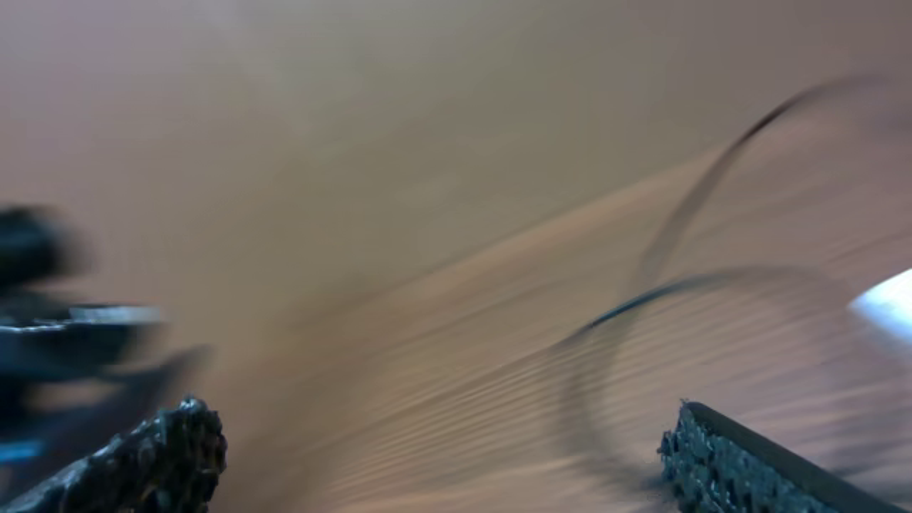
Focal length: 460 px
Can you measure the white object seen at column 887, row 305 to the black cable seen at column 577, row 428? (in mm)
201

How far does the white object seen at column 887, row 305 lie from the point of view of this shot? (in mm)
275

